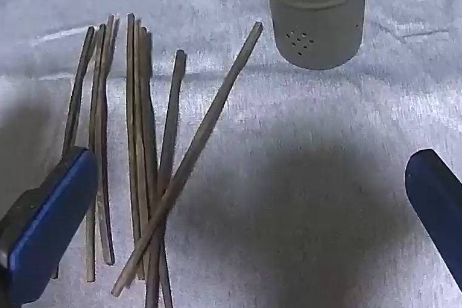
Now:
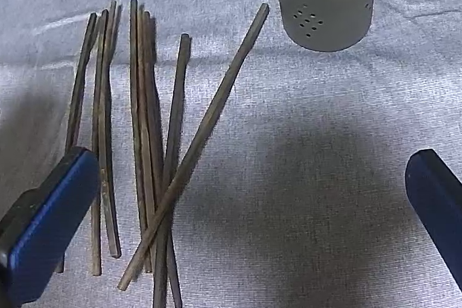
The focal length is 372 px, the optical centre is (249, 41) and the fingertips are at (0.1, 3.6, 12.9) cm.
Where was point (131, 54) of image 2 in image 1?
[127, 67]
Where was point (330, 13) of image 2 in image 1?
[321, 33]
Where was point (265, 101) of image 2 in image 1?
[257, 116]
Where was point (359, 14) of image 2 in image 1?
[349, 34]
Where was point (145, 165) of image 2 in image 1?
[139, 176]
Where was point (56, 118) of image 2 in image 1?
[53, 128]
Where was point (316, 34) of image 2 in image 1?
[308, 53]
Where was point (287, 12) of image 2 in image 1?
[280, 31]
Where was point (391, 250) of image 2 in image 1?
[377, 265]
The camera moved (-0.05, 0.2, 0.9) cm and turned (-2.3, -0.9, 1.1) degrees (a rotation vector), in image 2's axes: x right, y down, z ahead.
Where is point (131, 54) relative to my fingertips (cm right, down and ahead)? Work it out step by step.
In image 1: (127, 67)
Lens distortion: small
With the camera's turn undone = (127, 67) rotated by (2.3, 0.9, -1.1) degrees = (134, 54)
Disparity in x = 134 - 131 = 3 px, too small to triangulate
Estimated depth ≈ 31.0 cm
Right of the camera ≈ -10.2 cm
Down from the camera ≈ 1.1 cm
Offset = (right, down, depth) - fingertips = (-10.2, 1.1, 31.0) - (0.1, 3.6, 12.9) = (-10.3, -2.5, 18.1) cm
Would closing now pinch that exact spot? no
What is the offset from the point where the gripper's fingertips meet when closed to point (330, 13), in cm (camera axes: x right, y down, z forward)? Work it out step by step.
In image 1: (321, 33)
Lens distortion: small
With the camera's turn undone = (321, 33) rotated by (2.3, 0.9, -1.1) degrees = (327, 17)
Disparity in y = 17 - 13 = 4 px, too small to triangulate
Estimated depth ≈ 25.4 cm
Right of the camera ≈ 5.7 cm
Down from the camera ≈ -1.9 cm
Offset = (right, down, depth) - fingertips = (5.7, -1.9, 25.4) - (0.1, 3.6, 12.9) = (5.6, -5.5, 12.5) cm
Would closing now pinch that exact spot? no
